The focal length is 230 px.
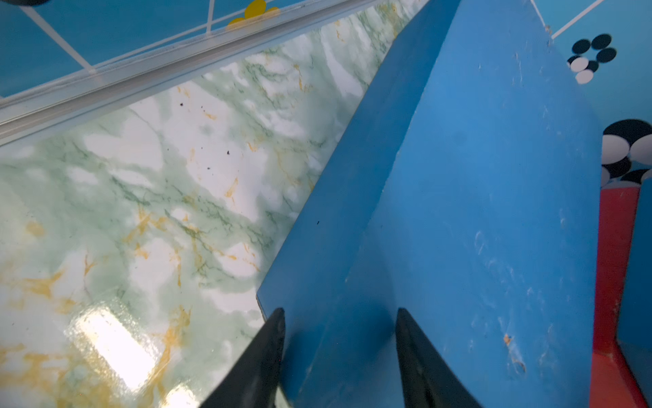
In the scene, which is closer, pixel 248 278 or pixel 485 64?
pixel 485 64

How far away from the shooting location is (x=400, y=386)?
0.308 feet

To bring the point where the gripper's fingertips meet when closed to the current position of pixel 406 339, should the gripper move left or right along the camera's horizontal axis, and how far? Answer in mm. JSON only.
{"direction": "right", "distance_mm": 24}

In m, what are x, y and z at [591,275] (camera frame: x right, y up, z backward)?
(0.217, -0.067, -0.194)

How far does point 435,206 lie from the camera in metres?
0.12

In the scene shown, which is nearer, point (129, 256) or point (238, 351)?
point (129, 256)

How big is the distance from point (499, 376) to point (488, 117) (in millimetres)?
141

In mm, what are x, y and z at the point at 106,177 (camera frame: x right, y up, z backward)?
(-160, 9, -158)

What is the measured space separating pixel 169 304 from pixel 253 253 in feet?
0.21

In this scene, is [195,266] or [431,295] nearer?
[431,295]

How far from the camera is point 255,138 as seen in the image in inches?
8.20

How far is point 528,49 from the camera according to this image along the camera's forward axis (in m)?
0.19

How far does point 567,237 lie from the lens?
0.18 metres

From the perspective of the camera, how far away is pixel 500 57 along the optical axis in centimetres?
16.6

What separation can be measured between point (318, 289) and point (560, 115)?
0.833 feet

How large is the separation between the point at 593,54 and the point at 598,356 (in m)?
0.41

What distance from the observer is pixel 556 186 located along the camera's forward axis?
0.18m

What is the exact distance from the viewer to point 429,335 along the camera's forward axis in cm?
10.5

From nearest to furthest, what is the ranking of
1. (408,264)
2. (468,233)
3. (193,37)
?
(408,264)
(468,233)
(193,37)

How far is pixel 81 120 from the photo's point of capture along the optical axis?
0.516 ft

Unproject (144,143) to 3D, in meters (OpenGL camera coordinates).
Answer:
(-0.144, 0.034, -0.171)

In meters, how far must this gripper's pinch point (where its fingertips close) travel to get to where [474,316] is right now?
0.08

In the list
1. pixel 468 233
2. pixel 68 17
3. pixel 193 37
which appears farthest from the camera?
pixel 193 37

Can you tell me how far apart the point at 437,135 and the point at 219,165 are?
0.549 ft

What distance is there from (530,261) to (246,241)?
0.21 meters

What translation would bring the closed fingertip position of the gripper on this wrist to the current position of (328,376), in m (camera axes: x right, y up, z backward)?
(-0.003, -0.011, 0.014)

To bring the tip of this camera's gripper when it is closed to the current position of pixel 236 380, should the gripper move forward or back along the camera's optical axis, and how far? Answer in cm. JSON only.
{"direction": "back", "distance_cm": 3.5}
